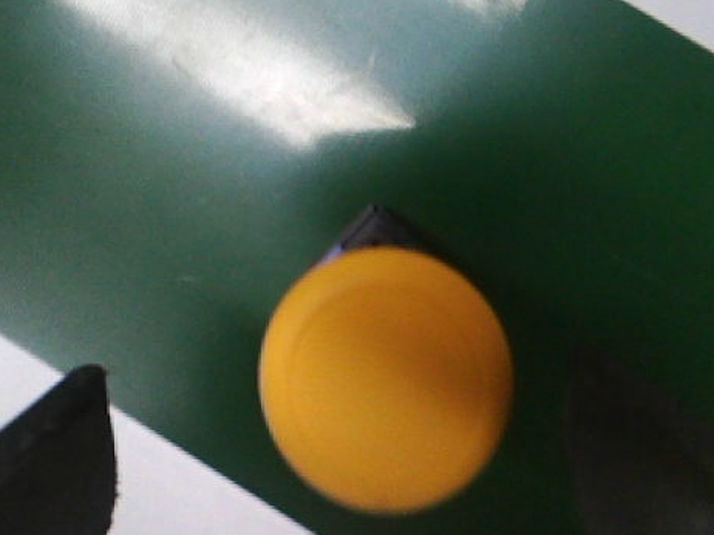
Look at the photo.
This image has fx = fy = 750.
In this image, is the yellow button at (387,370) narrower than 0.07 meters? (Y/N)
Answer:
Y
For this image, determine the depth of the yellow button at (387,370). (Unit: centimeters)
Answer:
10.8 centimeters
